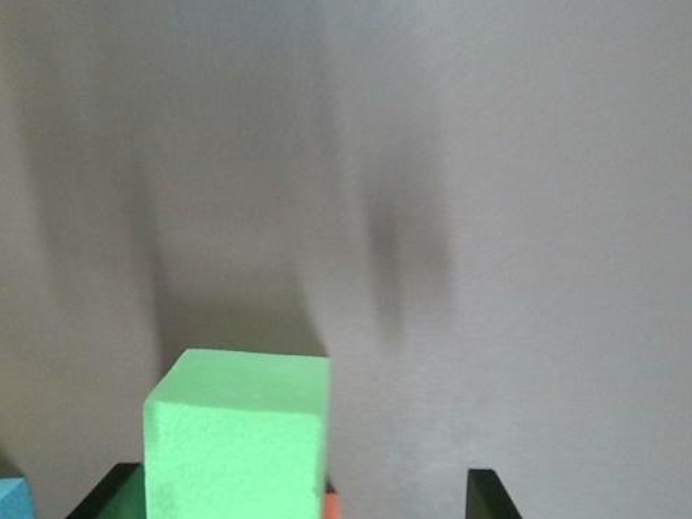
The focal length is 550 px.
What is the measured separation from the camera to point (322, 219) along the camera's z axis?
0.726 ft

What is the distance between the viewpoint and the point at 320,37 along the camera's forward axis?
21.2 cm

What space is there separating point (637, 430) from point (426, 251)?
121mm

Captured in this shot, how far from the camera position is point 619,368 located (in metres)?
0.228

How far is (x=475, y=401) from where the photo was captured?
0.230 meters

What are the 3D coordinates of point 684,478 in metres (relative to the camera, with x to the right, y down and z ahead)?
(0.148, 0.096, 0.234)

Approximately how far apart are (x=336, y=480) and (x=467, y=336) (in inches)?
3.38

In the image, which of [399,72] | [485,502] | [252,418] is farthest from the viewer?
[399,72]

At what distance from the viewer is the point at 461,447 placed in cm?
23.3

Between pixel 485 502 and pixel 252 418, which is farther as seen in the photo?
pixel 252 418

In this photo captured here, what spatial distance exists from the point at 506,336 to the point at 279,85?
136 mm

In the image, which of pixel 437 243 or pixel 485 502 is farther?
pixel 437 243

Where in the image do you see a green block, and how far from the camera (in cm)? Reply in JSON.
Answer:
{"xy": [238, 460], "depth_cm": 16.4}

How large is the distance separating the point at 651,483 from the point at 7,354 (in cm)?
28.7

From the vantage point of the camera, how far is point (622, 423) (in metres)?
0.231

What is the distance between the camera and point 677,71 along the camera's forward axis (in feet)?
0.695

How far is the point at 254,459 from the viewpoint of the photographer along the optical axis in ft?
0.536

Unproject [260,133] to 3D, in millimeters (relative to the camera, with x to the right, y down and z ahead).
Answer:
(-34, -49, 217)
